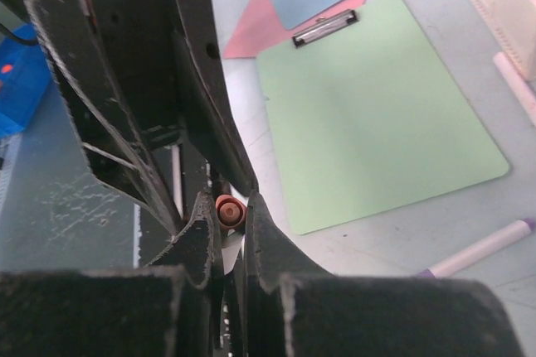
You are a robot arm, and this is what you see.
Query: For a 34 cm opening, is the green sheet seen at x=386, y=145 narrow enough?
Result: yes
